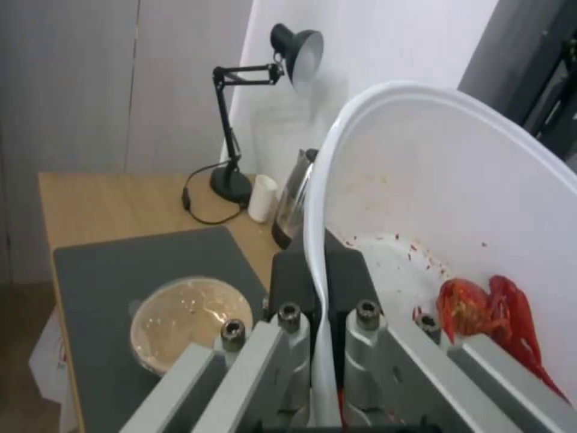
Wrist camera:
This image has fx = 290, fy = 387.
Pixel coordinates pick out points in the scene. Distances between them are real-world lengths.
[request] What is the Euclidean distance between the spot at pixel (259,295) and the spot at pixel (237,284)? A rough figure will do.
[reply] 57mm or so.
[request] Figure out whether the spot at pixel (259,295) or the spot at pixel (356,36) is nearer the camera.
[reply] Should be the spot at pixel (259,295).
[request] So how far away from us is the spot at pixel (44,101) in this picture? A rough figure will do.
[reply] About 1068mm from the camera.
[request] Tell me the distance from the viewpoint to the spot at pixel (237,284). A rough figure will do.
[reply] Approximately 721mm.
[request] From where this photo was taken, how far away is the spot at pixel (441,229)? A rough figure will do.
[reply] Looks like 213mm.
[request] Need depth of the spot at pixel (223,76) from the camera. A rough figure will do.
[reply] Depth: 947mm.
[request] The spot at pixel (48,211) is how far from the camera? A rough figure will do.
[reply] Estimated at 658mm.
